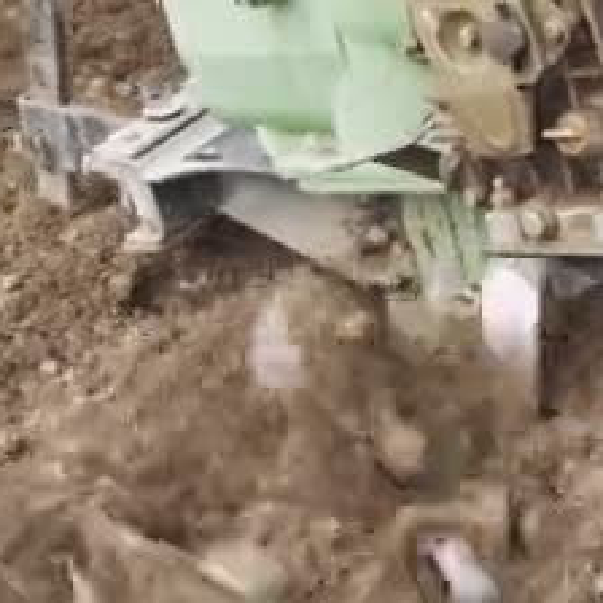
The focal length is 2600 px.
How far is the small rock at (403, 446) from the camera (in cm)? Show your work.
Edge pixels: (396, 411), (396, 481)
Physical size ≈ 8.3 cm
Size in pixels = 481 - 411 = 70 px
Depth = focal length · physical size / size in pixels = 2600 · 8.3 / 70 = 308.3 cm
